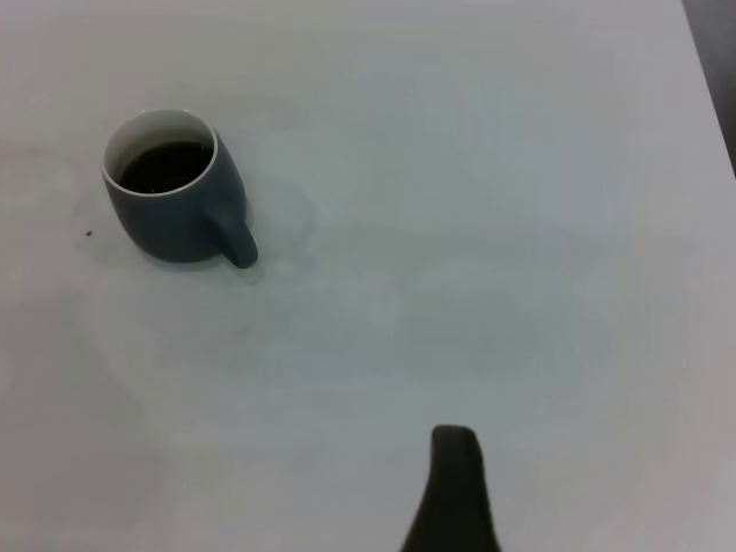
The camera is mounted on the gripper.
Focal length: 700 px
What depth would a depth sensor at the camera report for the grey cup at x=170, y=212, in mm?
~491 millimetres.
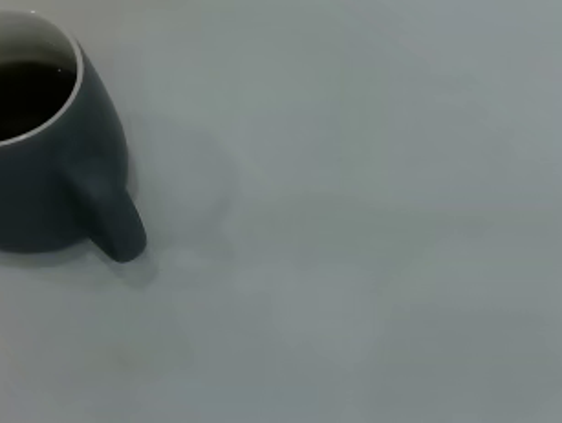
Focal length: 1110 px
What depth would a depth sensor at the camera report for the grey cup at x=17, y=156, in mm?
~491 millimetres.
